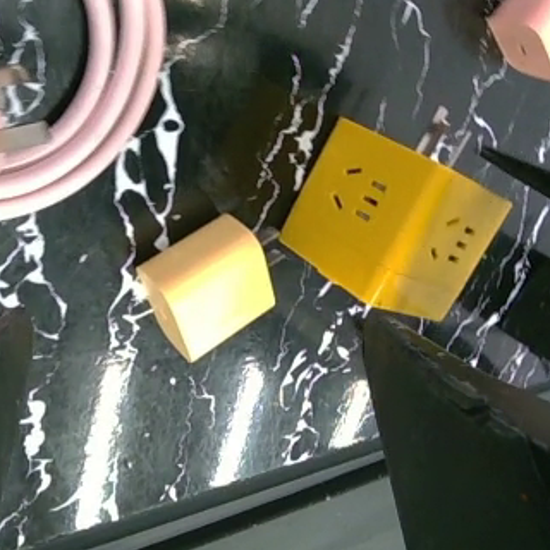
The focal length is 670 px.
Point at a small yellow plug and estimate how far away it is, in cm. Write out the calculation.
Pixel: (210, 286)
Opposite edges: (180, 241), (238, 328)
Apparent span = sqrt((238 - 180)^2 + (328 - 241)^2) = 105 px
Real span: about 4.2 cm
Depth = focal length * real span / apparent span = 670 * 4.2 / 105 = 26.8 cm
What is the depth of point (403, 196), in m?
0.247
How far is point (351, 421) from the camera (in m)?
0.408
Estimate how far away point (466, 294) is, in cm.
41.3
